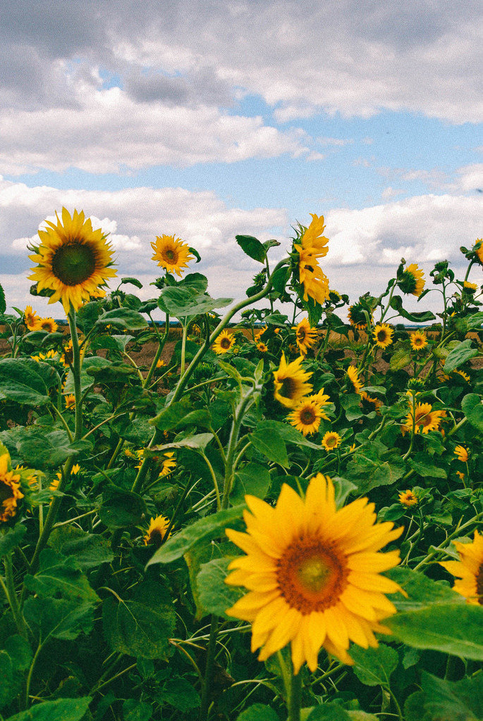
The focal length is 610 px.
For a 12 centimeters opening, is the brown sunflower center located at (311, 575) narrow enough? yes
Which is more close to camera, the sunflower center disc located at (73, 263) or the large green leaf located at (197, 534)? the large green leaf
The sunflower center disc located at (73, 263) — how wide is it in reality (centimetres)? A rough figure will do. approximately 9 centimeters
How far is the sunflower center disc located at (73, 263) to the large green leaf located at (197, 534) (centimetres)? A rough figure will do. approximately 74 centimeters
